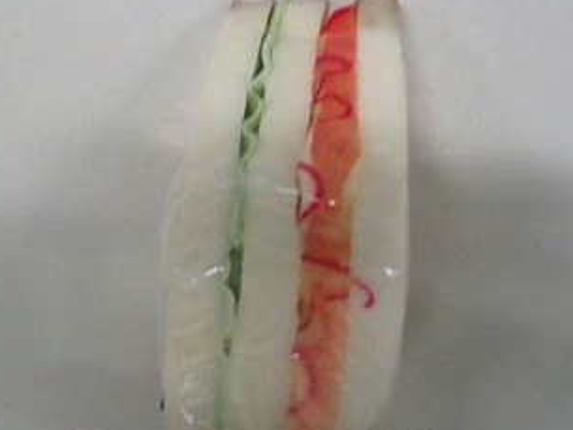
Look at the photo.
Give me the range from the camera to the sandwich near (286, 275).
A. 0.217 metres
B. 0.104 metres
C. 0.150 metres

C

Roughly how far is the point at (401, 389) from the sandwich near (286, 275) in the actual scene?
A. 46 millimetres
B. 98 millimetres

B

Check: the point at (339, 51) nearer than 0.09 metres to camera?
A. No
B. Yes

A

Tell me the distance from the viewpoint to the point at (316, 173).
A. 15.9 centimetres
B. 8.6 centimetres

A

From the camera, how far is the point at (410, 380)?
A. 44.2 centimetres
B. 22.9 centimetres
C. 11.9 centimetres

B

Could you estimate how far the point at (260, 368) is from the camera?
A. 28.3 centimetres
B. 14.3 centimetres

B

